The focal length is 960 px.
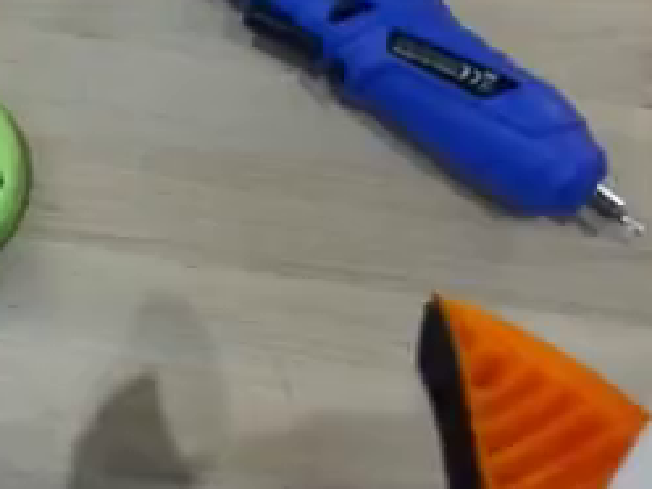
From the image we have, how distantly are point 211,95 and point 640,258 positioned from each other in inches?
7.40

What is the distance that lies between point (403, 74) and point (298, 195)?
6.6 centimetres

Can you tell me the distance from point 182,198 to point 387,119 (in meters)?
0.089

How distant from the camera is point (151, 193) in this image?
39.9 centimetres

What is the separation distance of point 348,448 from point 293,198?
105 millimetres

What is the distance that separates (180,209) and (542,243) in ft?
0.490

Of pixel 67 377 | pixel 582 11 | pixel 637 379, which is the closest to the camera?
pixel 67 377

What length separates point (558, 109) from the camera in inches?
14.80

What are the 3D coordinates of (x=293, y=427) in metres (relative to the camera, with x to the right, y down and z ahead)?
(-0.014, 0.073, 0.387)

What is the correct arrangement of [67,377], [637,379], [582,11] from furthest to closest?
1. [582,11]
2. [637,379]
3. [67,377]

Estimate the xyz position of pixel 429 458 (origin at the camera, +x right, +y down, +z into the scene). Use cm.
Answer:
(4.0, 8.5, 39.1)

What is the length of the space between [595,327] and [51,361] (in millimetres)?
220

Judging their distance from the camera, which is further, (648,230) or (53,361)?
(648,230)

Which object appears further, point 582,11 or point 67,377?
point 582,11

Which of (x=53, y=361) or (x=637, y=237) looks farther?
(x=637, y=237)

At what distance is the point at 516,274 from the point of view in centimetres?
41.0

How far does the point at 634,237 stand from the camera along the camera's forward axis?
419 millimetres

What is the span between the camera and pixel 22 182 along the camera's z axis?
1.250 feet

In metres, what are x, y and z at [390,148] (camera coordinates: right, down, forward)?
(0.026, -0.040, 0.415)

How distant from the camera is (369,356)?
0.396 meters

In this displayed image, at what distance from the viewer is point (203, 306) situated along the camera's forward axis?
0.392m

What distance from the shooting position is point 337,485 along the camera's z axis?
1.260 feet

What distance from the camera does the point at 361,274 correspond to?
40.3 centimetres
